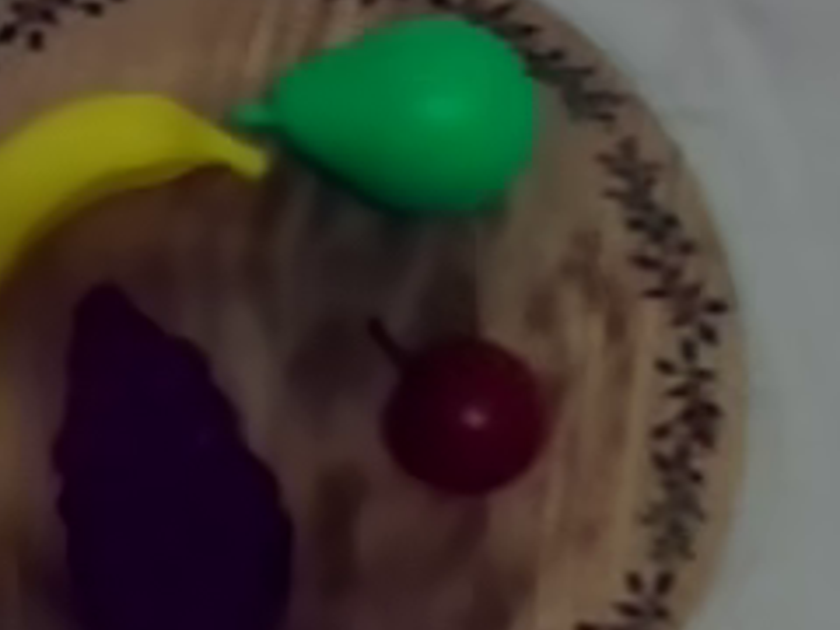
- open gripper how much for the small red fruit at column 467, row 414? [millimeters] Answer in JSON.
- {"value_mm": 48}
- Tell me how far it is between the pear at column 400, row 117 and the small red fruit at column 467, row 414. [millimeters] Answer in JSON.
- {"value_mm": 90}
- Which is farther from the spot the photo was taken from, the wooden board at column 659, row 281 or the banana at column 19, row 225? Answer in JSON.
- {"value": "wooden board"}
